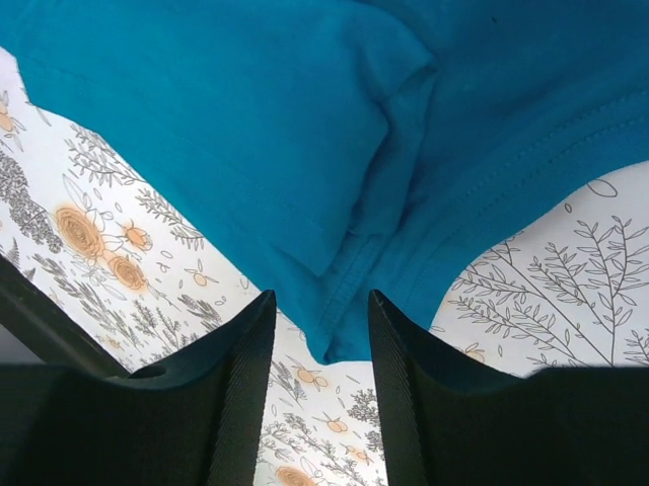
(1) Find out if the point at <259, 64> is farther than 3 inches from the camera
True or false?
Solution: True.
(2) How far back from the lens is the point at <371, 120> in inches?
Solution: 5.7 inches.
(3) At what distance from the camera does the point at <93, 182> appear in inches?
Solution: 9.2 inches.
(4) Which sits in front relative to the camera, the point at <372, 144> or the point at <277, 418>?
Solution: The point at <372, 144>.
